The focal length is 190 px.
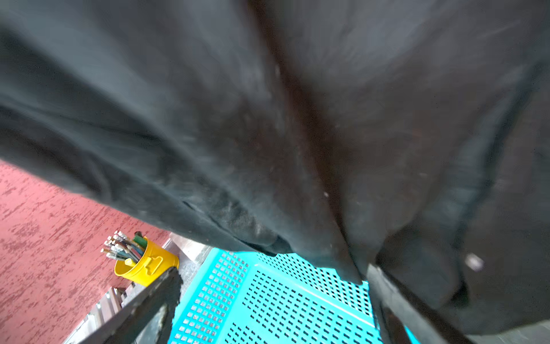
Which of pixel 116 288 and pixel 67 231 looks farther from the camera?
pixel 116 288

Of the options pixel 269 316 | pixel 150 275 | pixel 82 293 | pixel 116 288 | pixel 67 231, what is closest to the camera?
pixel 269 316

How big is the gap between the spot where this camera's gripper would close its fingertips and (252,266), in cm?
38.3

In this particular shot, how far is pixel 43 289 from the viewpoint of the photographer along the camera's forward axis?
1.631ft

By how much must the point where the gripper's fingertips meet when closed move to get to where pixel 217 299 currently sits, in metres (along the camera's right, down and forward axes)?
(-0.108, 0.191, 0.286)

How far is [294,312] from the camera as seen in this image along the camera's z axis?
0.358m

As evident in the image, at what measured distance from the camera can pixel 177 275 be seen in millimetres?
90

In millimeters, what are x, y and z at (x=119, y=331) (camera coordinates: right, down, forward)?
(-47, 47, 60)

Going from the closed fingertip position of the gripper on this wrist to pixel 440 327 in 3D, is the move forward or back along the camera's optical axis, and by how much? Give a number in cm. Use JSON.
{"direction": "back", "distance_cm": 3.6}

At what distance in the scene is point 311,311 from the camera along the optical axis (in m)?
0.346

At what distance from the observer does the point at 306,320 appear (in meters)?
0.340

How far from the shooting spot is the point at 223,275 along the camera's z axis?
39.5cm

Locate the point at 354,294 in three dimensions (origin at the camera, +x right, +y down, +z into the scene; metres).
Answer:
(0.131, 0.187, 0.305)

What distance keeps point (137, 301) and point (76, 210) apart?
0.657 m

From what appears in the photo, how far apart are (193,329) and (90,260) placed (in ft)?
1.430

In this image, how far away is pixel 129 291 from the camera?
0.576 metres

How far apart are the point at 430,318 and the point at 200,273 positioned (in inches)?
15.21

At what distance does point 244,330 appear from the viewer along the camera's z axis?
36.9cm

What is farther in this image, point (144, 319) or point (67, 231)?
point (67, 231)

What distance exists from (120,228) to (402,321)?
751 millimetres

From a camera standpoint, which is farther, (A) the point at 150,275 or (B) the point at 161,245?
(B) the point at 161,245

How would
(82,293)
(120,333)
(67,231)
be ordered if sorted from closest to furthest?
1. (120,333)
2. (67,231)
3. (82,293)

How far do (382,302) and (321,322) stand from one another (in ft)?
1.041

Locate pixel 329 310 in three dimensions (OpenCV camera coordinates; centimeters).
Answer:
(10.2, 23.3, 33.9)

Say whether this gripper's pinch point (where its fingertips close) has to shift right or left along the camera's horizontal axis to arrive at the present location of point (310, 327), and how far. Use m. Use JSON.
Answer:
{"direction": "right", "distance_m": 0.067}

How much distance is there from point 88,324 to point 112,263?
0.155 m

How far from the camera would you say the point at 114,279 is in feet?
1.994
